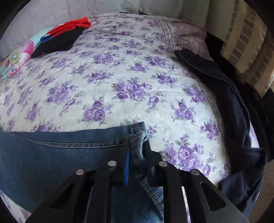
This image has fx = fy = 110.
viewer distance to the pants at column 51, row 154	11 cm.
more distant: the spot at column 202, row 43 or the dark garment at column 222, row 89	The spot at column 202, row 43.
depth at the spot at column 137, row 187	11 cm.
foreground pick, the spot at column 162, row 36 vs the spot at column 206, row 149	The spot at column 206, row 149.
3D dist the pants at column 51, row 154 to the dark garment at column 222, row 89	37 cm.
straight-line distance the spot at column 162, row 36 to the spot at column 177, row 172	54 cm.
